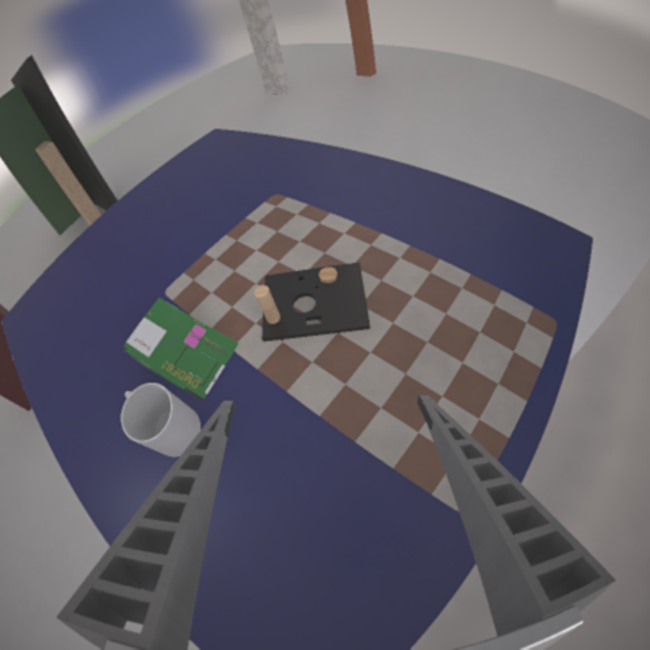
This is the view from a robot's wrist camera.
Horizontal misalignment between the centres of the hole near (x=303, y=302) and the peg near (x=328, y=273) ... 0.060m
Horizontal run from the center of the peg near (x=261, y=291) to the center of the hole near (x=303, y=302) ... 0.050m
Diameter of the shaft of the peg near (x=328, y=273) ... 0.028m
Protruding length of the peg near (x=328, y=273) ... 0.006m
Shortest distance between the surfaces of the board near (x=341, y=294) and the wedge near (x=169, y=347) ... 0.038m
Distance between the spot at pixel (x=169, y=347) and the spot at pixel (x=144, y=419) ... 0.116m
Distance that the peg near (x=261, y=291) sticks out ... 0.064m
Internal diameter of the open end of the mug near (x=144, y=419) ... 0.074m
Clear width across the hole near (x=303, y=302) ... 0.036m
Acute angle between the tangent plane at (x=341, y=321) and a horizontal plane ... 2°
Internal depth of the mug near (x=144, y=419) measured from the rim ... 0.076m
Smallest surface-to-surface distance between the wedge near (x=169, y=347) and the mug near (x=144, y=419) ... 0.018m
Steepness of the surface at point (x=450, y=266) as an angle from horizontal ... 3°
